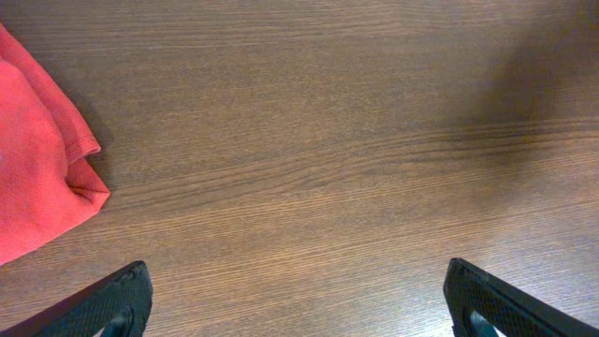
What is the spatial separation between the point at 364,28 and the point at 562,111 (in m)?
0.266

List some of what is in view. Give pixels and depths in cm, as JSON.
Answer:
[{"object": "table", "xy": [318, 140], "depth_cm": 31.6}]

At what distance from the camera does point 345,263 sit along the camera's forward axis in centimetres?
28.5

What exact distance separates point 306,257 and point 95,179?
0.200 meters

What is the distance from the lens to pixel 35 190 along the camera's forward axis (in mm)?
247

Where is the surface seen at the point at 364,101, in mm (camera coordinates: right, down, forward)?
(71, -75, 337)

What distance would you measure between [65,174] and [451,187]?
365 millimetres

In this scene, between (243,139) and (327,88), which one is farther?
(327,88)

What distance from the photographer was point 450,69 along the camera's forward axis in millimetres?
367

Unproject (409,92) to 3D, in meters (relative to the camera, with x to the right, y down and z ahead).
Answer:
(0.125, -0.089, 0.349)

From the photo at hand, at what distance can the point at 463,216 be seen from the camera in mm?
315

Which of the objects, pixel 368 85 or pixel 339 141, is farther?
pixel 368 85

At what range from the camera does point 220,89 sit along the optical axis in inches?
12.43

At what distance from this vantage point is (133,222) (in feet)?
0.879

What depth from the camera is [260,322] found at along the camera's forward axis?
0.856 ft

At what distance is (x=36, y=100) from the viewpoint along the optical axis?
263 millimetres

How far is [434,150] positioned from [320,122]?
0.129m

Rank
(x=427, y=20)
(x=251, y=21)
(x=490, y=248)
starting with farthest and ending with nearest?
(x=427, y=20), (x=251, y=21), (x=490, y=248)
